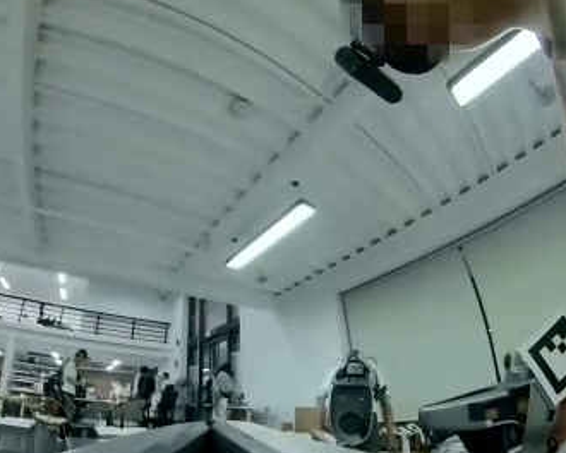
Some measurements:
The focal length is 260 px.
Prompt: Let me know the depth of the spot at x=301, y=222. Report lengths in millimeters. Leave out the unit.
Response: 2281

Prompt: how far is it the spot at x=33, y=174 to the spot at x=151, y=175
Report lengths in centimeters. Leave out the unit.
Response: 103.3

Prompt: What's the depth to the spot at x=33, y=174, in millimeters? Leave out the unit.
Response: 1555

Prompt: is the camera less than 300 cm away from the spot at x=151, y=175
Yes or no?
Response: yes

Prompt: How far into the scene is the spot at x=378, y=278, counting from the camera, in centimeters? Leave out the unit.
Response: 355.9

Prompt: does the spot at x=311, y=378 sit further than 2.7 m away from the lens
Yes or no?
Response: yes

